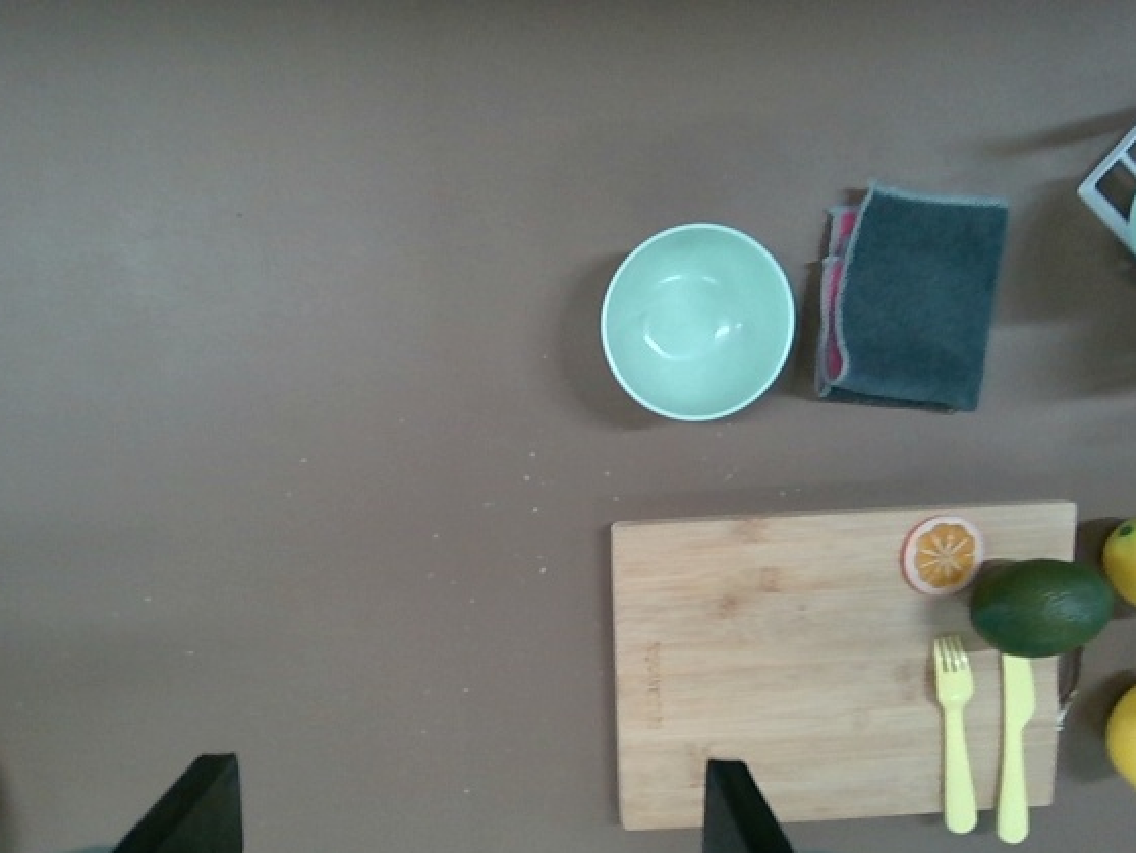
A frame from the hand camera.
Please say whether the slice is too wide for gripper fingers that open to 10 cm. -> nope
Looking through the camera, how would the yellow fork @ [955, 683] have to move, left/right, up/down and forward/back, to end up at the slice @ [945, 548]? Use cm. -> left: 1.4; up: 9.7; back: 1.1
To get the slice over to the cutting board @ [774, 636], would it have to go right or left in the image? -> left
